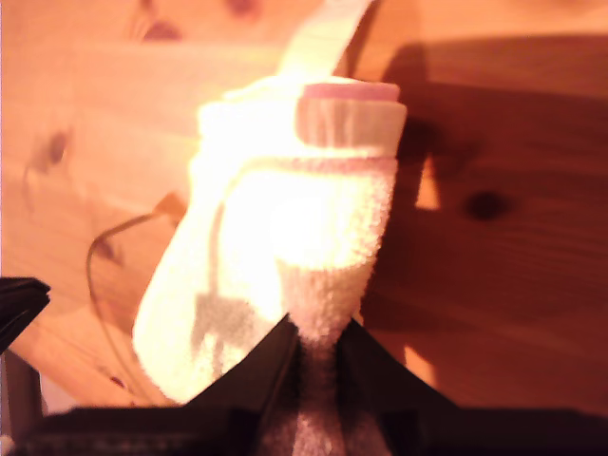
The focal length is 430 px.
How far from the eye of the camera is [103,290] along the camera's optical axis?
11.99 inches

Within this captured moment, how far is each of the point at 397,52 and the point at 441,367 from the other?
12.5 cm

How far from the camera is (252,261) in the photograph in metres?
0.16

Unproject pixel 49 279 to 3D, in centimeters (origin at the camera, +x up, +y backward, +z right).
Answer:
(-4.1, -34.6, -20.6)

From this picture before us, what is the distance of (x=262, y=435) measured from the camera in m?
0.07

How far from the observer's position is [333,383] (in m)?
0.11

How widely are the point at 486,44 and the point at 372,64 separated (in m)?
0.04

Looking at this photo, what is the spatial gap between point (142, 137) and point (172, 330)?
127 mm

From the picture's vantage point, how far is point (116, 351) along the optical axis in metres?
0.31

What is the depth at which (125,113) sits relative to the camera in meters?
0.26

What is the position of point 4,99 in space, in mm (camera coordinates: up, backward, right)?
(102, -343, -242)

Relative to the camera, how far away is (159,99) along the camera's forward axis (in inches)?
9.54

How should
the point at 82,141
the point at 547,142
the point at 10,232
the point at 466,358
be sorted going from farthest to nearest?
the point at 10,232 → the point at 82,141 → the point at 466,358 → the point at 547,142

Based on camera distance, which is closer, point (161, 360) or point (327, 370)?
point (327, 370)

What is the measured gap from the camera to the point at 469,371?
0.554ft

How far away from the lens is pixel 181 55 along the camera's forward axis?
8.93 inches

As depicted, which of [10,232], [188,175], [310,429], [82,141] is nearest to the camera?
[310,429]

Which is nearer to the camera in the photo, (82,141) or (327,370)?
(327,370)

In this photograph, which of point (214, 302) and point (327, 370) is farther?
point (214, 302)

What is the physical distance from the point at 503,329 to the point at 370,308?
2.10 inches

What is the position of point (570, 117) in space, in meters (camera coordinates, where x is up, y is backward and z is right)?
(0.035, -0.137, 0.082)

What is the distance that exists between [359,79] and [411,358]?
4.61 inches
